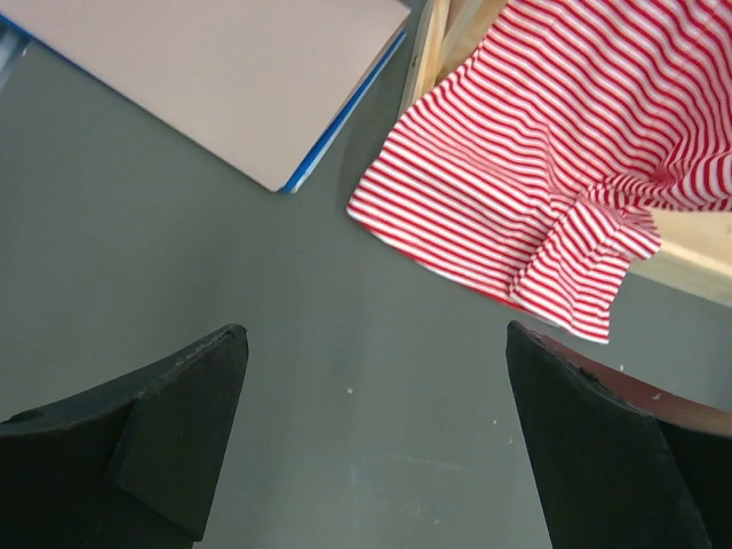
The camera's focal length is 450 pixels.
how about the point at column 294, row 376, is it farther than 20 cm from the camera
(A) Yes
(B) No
A
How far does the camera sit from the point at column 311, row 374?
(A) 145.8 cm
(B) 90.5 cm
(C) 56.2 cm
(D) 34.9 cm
D
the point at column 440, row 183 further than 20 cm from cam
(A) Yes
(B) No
A
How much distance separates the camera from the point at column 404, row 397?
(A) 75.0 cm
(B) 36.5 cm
B
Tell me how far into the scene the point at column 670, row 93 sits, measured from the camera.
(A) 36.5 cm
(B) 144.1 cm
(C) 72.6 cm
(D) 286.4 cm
A
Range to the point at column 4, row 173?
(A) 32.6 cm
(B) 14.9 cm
A
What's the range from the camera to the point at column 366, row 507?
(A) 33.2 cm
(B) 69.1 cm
A
